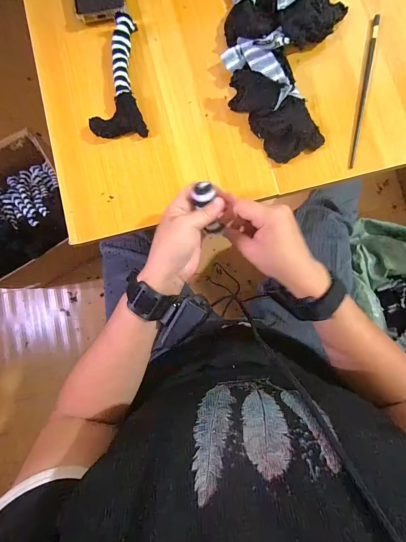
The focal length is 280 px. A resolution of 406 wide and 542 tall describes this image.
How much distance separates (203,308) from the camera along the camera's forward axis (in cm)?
30.8

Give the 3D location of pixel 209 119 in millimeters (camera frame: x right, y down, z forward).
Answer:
(9, -218, 403)

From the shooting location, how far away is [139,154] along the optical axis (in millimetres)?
403

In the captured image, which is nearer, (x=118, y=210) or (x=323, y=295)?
(x=323, y=295)

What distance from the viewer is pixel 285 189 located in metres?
0.393

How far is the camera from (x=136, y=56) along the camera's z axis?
41.3 cm

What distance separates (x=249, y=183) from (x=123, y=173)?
0.588ft

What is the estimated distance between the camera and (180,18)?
0.420m

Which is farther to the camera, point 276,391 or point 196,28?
point 196,28

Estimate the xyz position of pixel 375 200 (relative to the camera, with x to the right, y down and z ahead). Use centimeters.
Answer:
(53.8, -21.9, 87.6)

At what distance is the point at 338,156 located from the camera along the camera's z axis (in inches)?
15.43

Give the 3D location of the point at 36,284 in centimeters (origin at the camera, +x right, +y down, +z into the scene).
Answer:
(-49.0, 3.9, 82.5)

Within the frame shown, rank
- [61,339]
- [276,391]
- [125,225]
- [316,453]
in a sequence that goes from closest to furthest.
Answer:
[316,453] < [276,391] < [125,225] < [61,339]

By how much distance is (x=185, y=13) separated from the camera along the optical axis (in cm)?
42.1

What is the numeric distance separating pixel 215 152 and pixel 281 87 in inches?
4.55

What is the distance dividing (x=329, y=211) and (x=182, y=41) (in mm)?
413

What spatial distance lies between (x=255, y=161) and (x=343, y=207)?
0.328m

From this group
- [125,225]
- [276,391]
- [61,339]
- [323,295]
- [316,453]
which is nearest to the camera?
[316,453]

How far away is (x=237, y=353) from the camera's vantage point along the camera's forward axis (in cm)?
37.2

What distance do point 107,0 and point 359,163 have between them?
16.96 inches

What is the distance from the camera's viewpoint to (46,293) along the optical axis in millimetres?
868

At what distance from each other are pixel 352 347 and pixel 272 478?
19.7 cm
